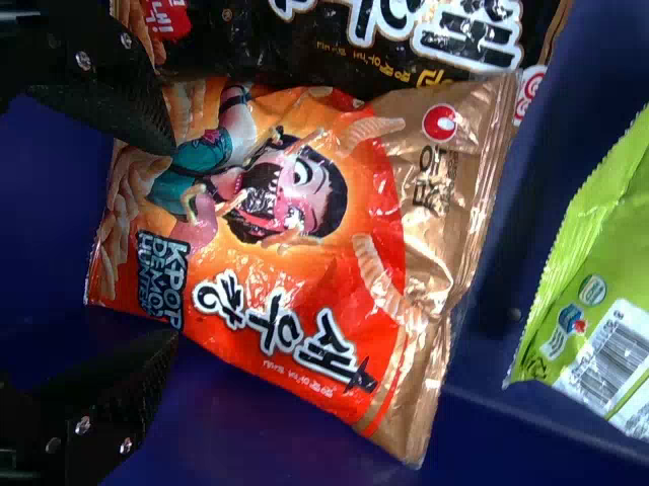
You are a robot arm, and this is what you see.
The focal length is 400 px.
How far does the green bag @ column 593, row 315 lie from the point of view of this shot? about 164 millimeters
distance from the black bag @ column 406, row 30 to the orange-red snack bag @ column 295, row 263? about 108 millimeters
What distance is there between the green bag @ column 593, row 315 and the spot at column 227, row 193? about 166 millimeters
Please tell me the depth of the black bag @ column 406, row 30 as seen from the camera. about 161 millimeters
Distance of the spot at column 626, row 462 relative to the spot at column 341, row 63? about 249 millimeters
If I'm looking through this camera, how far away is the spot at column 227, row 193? about 184 millimeters
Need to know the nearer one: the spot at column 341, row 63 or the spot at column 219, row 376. the spot at column 341, row 63
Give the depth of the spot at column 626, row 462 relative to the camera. about 208 millimeters
